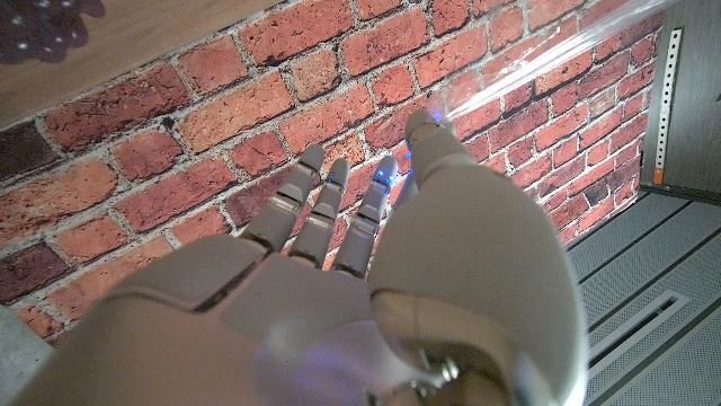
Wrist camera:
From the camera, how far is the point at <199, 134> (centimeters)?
Looks like 42 cm.
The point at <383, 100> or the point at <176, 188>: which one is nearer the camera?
The point at <176, 188> is closer to the camera.
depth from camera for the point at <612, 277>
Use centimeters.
I'd say 141 cm.
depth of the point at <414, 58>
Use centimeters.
About 49 cm from the camera.
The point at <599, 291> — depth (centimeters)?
About 137 cm from the camera.
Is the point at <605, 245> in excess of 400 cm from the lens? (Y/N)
N
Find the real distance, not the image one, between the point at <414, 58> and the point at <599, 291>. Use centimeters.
Straight line: 163 cm.
